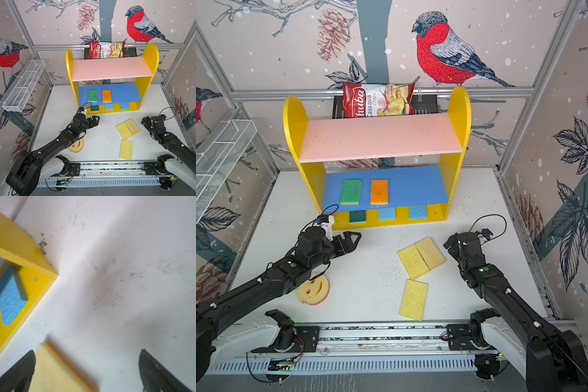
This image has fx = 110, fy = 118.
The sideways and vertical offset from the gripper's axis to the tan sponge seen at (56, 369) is 44 mm left and 81 mm down.
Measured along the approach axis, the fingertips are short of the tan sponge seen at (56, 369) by 36 mm.
